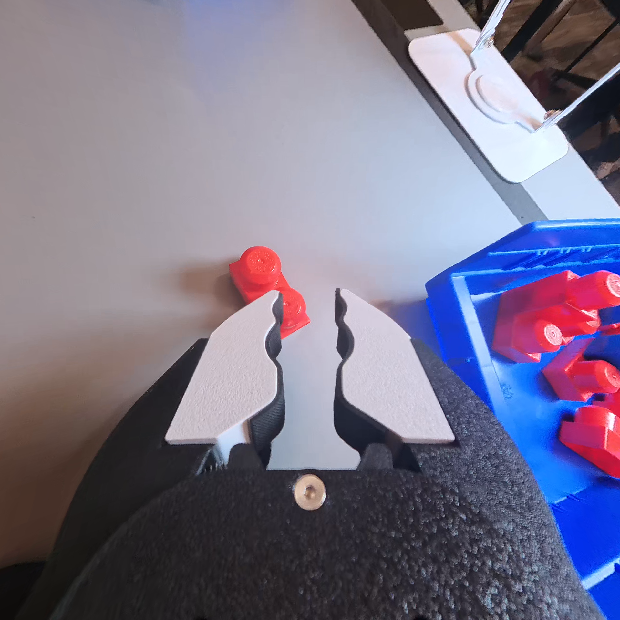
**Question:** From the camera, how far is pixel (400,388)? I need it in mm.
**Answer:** 75

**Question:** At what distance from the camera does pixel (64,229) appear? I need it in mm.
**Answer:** 178

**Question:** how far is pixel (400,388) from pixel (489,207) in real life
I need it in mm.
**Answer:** 314

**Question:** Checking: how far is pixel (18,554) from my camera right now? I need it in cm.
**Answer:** 13.3

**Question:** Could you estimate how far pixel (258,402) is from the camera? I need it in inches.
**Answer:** 2.8

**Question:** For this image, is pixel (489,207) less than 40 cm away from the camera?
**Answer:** Yes.

